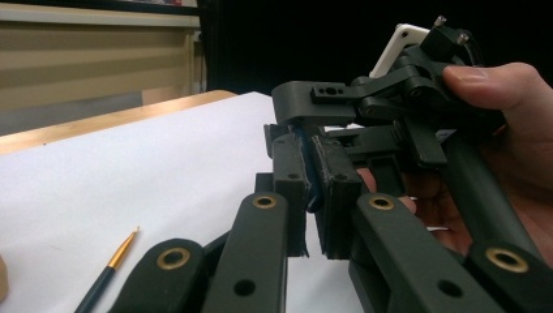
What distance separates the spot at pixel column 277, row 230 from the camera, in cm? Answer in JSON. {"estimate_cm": 6.2}
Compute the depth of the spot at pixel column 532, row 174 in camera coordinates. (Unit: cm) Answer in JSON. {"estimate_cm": 15.8}
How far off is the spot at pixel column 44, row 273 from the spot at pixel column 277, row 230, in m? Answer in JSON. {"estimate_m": 0.213}
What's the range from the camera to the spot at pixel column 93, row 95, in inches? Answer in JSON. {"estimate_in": 57.0}
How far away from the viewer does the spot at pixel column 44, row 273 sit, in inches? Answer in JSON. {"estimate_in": 7.5}
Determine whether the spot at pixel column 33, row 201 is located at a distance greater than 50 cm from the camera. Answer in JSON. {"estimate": false}
